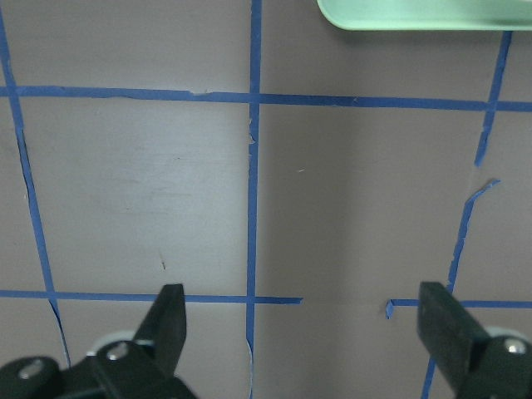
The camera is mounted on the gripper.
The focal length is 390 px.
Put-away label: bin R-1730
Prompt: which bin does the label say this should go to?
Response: It should go to bin R-1730.

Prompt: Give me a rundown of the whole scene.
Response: A grey-beige surface is divided into a grid by strips of blue tape, some of them broken or peeling. Part of a pale green item with a rounded corner shows at the top right. Dark gripper fingers poke in at both bottom corners.

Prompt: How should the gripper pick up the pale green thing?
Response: Only part of it is in view, so move the camera to see all of it first, then grip it gently by an edge.

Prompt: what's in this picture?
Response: A wrist-camera view of a surface marked with a blue tape grid, with a pale green rounded-corner item partly in frame and black gripper fingers at the bottom.

Prompt: At what distance from the camera does the tray at (x=416, y=14) appear, in cm?
Response: 36.5 centimetres.

